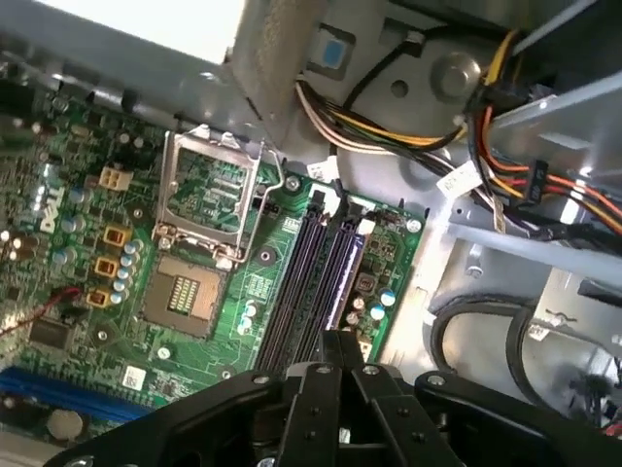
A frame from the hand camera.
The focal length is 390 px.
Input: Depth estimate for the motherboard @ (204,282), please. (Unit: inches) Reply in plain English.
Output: The camera is separated from the motherboard @ (204,282) by 8.6 inches.
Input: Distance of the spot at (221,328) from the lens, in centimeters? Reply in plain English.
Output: The z-distance from the camera to the spot at (221,328) is 22.4 centimeters.
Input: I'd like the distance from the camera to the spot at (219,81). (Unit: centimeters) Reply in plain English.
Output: The spot at (219,81) sits 8.5 centimeters from the camera.
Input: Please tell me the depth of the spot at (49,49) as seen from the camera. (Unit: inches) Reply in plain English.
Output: The depth of the spot at (49,49) is 5.0 inches.
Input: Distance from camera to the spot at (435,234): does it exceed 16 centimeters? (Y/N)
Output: Y
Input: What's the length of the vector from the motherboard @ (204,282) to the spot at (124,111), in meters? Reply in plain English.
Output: Taking depth into account, the motherboard @ (204,282) and the spot at (124,111) are 0.106 meters apart.
